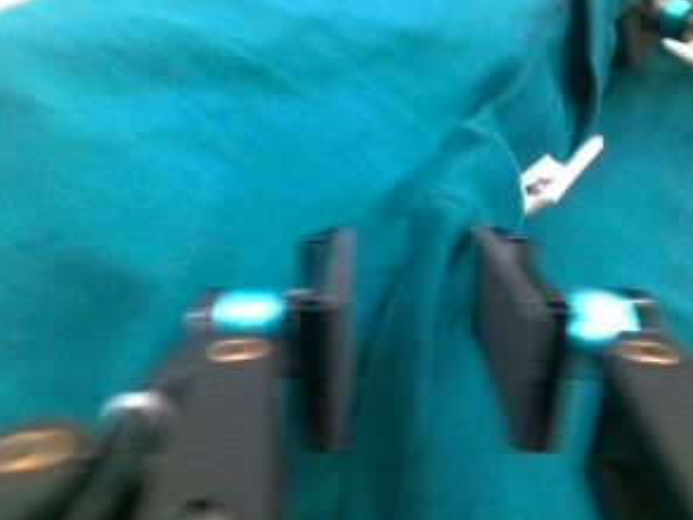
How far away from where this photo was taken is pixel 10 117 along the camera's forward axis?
127 mm

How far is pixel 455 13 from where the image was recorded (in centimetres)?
21.2

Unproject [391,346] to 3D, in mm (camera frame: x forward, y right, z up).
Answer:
(124, 11, -21)

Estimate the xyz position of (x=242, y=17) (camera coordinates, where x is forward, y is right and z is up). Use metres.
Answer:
(0.181, -0.036, 0.085)

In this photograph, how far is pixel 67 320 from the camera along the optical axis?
0.11 m

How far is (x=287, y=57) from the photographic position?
18.0cm

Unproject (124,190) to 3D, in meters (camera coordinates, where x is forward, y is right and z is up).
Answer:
(0.129, -0.055, 0.017)

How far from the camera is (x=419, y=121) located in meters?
0.18

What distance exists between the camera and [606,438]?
66 millimetres

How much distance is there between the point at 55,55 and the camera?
0.474 feet

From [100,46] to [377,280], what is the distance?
10.7 centimetres

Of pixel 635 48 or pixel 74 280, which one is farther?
pixel 635 48

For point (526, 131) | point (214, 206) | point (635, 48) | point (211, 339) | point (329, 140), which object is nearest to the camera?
point (211, 339)

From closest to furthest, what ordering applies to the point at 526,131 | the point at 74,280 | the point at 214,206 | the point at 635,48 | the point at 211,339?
the point at 211,339, the point at 74,280, the point at 214,206, the point at 526,131, the point at 635,48

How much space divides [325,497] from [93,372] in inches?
2.08

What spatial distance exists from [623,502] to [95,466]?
2.50 inches

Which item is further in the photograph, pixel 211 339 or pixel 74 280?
pixel 74 280

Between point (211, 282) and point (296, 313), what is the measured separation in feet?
0.17

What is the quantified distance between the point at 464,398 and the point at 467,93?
120 mm

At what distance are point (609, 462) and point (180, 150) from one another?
129 mm

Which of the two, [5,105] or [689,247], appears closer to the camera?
[5,105]

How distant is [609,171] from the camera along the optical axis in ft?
0.70

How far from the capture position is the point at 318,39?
18.9 cm
